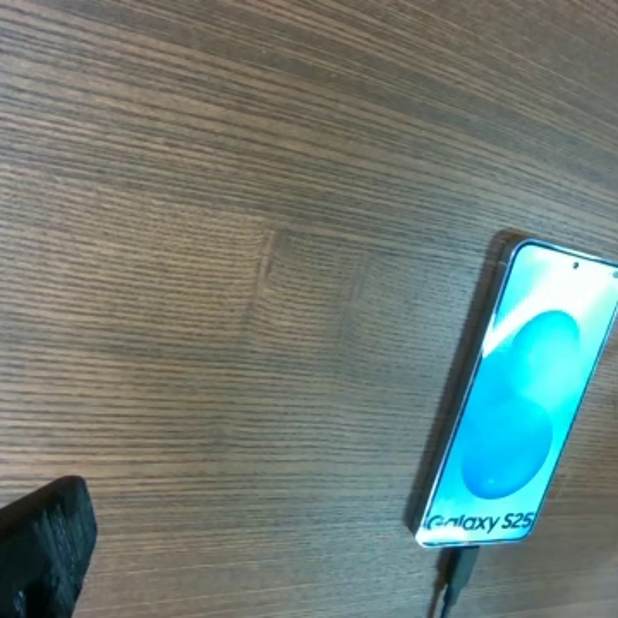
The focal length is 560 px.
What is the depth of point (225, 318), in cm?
18.6
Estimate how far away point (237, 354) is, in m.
0.19
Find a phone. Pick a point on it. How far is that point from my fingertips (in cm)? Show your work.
Where the fingertips would meet: pixel (362, 508), depth ≈ 9.5 cm
Phone: pixel (560, 289), depth ≈ 23.4 cm
Ahead = object depth − fingertip depth = 23.4 − 9.5 = 13.9 cm
Right of the fingertips ≈ 8.2 cm
Down from the fingertips ≈ -4.3 cm
Total distance = √(ahead² + right² + down²) = √(13.9² + 8.2² + (-4.3)²) = 16.7 cm
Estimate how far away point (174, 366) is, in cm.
18.4
